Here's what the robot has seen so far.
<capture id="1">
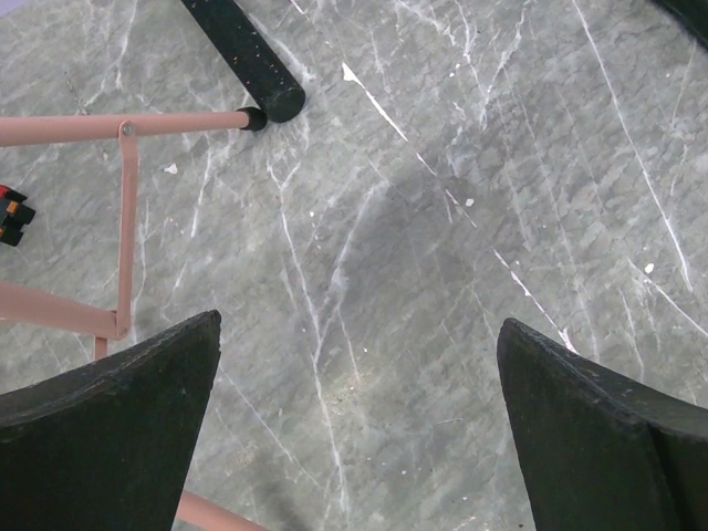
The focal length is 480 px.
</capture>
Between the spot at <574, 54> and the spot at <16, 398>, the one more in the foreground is the spot at <16, 398>.
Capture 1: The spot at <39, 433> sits 72 millimetres from the camera.
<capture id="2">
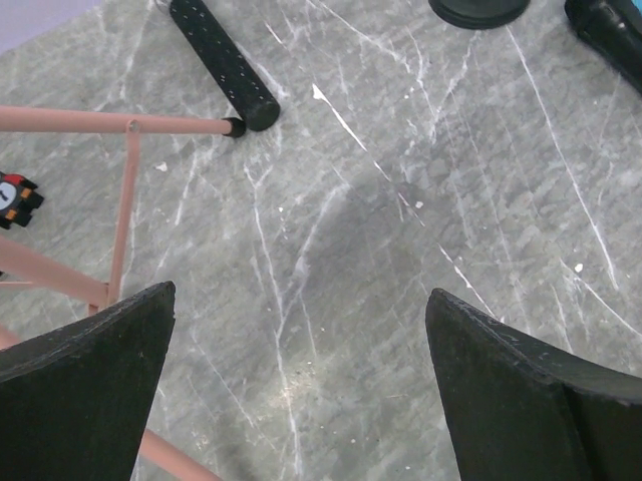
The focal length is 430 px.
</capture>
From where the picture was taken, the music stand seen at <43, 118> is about 245 millimetres away.
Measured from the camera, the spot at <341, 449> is 332 millimetres away.
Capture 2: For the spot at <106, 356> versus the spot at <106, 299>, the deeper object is the spot at <106, 299>.
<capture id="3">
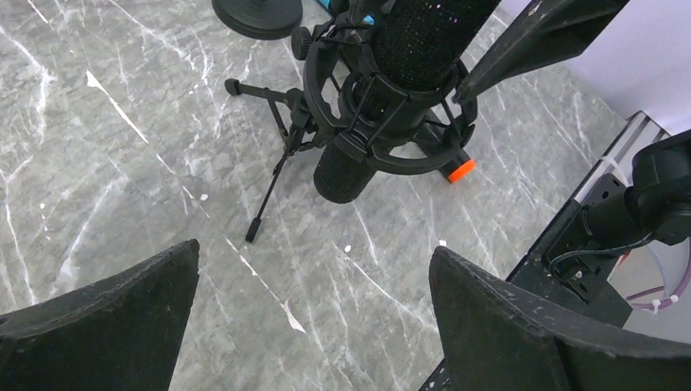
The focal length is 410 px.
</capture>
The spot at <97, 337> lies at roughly 82 millimetres from the camera.
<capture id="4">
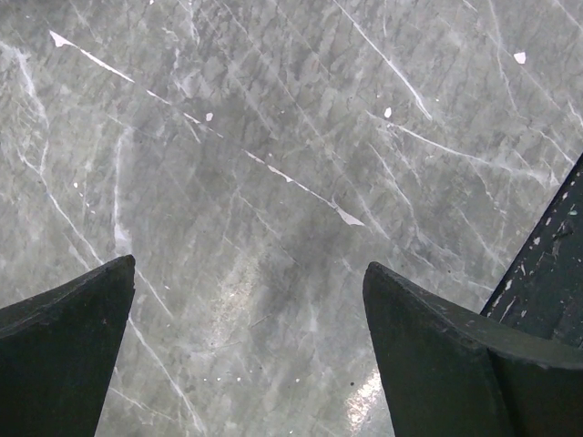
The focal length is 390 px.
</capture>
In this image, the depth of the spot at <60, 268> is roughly 314 millimetres.
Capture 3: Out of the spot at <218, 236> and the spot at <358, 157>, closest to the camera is the spot at <358, 157>.
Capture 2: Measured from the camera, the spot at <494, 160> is 406 millimetres away.
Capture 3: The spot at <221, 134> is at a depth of 406 millimetres.
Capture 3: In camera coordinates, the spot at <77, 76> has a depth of 384 millimetres.
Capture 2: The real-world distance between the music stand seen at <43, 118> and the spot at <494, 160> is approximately 359 millimetres.
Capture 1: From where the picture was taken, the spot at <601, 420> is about 79 millimetres away.
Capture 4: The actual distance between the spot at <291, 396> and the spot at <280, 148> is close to 189 millimetres.
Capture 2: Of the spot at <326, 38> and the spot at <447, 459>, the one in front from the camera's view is the spot at <447, 459>.
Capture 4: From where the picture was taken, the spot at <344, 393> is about 289 millimetres away.
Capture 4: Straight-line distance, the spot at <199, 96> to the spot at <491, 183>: 238 millimetres.
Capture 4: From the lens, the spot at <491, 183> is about 300 millimetres away.
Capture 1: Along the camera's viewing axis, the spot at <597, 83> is 392 millimetres out.
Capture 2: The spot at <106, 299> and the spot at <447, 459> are 295 millimetres apart.
